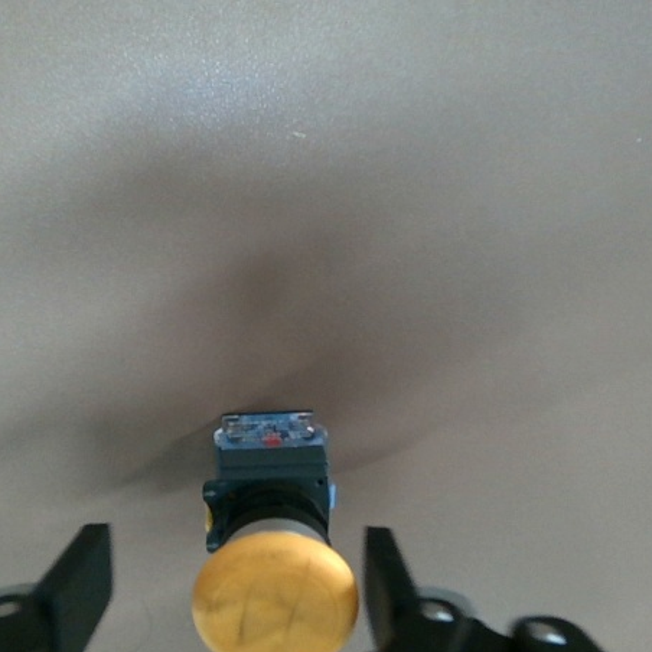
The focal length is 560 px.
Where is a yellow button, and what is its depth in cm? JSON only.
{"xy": [277, 595], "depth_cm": 12.3}
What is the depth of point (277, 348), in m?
0.19
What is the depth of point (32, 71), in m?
0.15
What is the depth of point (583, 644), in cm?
10.0
